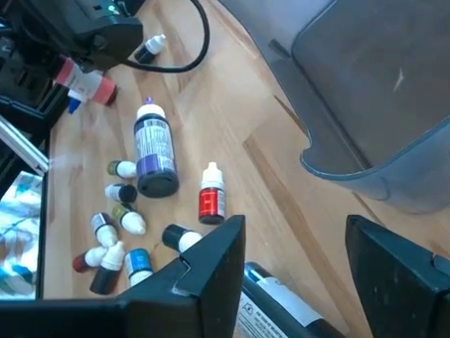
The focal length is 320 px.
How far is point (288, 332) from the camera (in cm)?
14.4
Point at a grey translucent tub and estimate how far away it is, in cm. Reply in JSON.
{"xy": [435, 85], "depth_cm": 17.8}
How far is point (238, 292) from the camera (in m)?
0.09
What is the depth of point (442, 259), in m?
0.07
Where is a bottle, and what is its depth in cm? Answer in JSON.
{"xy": [212, 185], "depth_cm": 24.0}
